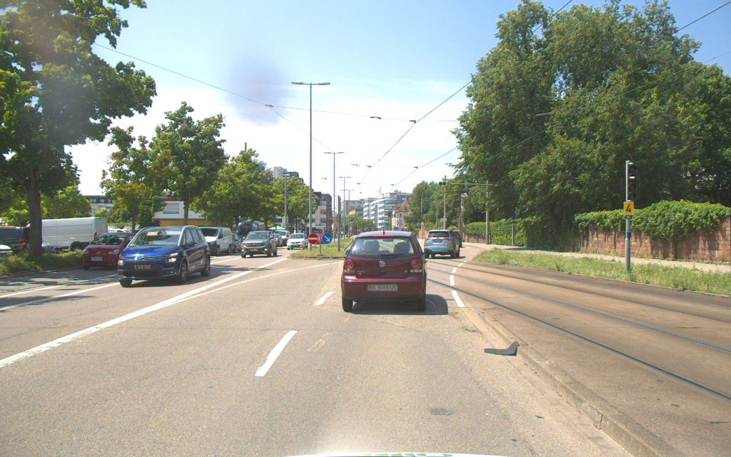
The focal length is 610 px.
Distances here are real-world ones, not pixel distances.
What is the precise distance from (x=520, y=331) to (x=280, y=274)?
13.8m

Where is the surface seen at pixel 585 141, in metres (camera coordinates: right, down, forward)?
(13.87, -5.12, 39.81)

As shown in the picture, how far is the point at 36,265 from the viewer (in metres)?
23.6

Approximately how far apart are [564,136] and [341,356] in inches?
1526

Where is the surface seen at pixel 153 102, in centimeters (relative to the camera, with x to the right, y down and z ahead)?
(-875, -467, 2463)

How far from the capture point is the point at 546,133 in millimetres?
43743

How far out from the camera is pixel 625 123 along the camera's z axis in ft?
130

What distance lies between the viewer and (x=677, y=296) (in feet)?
45.8

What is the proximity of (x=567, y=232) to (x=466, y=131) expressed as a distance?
1121 cm

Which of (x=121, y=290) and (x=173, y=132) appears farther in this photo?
(x=173, y=132)

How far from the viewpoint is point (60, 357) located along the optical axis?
291 inches

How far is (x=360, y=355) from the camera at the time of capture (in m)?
7.58

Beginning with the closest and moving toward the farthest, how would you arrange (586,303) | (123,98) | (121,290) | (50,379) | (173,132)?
(50,379) < (586,303) < (121,290) < (123,98) < (173,132)

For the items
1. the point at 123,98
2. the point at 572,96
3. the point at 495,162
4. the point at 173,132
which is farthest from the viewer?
the point at 495,162

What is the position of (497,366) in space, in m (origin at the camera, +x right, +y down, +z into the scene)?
(1.41, 1.51, 6.89)

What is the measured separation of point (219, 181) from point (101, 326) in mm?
44354

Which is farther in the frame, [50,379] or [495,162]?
[495,162]

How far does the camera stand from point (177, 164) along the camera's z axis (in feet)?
142

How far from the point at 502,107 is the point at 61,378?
40.8 m

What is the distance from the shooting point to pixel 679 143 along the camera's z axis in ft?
142

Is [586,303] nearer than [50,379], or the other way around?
[50,379]

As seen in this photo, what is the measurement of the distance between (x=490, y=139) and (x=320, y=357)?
42519 mm

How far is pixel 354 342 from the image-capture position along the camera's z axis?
8456 millimetres
